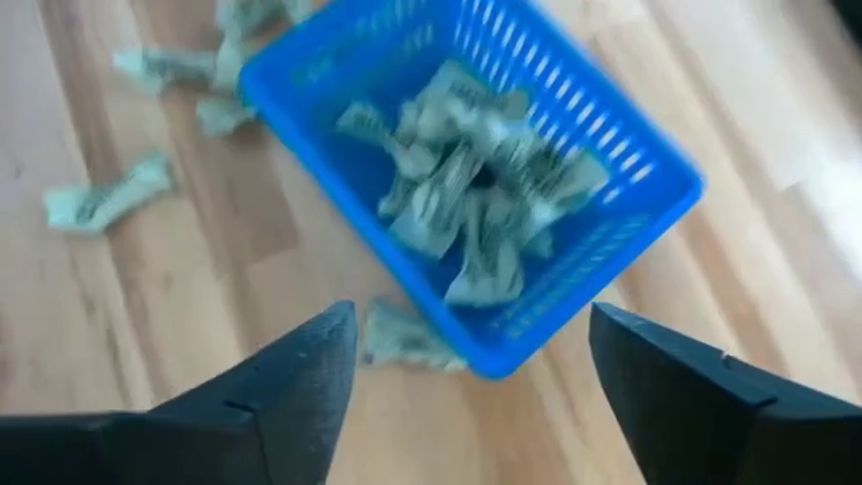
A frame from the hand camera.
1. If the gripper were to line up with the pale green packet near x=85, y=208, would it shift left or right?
Left, as far as I can tell.
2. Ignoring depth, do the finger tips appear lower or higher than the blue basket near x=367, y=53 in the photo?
The finger tips are lower in the photo.
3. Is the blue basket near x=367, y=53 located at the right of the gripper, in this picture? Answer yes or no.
no
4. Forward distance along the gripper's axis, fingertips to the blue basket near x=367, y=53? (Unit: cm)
Roughly 12.1 centimeters ahead of the tips.
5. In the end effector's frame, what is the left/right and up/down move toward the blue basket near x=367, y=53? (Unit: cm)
You'd move 4.3 centimeters to the left and 6.7 centimeters up.
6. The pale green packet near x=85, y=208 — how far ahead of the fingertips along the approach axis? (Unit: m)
0.102 meters from the fingertips.
